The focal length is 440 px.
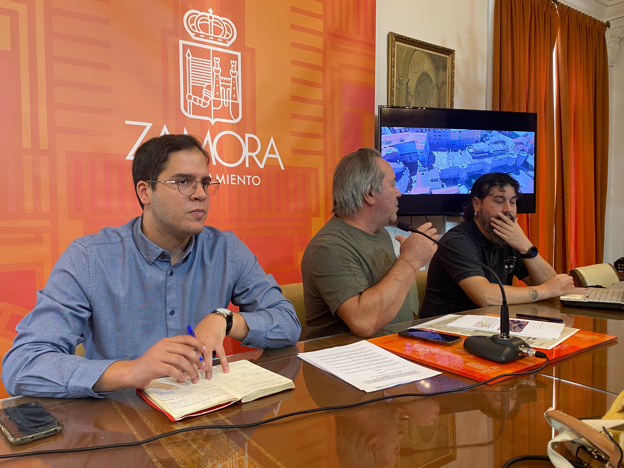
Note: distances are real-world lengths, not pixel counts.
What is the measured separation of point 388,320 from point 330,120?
173cm

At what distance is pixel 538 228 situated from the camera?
4102mm

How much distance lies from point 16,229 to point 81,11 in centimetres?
103

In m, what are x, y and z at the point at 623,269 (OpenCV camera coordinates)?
(2.44, 0.28, 3.46)

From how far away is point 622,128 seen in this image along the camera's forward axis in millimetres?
4992

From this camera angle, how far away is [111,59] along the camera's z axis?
6.92 feet

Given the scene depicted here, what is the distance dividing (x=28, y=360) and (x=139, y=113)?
1550 millimetres

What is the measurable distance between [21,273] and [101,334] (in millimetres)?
961

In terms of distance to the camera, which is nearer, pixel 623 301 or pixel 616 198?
pixel 623 301

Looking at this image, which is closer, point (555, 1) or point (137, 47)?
point (137, 47)

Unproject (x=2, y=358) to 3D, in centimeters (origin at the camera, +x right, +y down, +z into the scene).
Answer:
(-112, 45, 159)

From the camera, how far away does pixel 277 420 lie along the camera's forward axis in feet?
2.53

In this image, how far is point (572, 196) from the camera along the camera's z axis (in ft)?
14.8

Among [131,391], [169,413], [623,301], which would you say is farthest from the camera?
[623,301]

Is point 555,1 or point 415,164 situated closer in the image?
point 415,164

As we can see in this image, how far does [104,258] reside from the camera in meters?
1.26

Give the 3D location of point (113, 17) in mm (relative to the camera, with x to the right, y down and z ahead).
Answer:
(-947, -1032, 2104)

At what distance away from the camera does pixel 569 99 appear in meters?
4.40

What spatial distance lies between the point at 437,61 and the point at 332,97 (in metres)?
1.16

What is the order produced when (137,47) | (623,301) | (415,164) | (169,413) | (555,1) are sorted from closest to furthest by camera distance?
1. (169,413)
2. (623,301)
3. (137,47)
4. (415,164)
5. (555,1)

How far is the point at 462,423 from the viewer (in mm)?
762

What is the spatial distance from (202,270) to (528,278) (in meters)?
1.86

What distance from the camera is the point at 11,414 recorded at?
2.58 ft
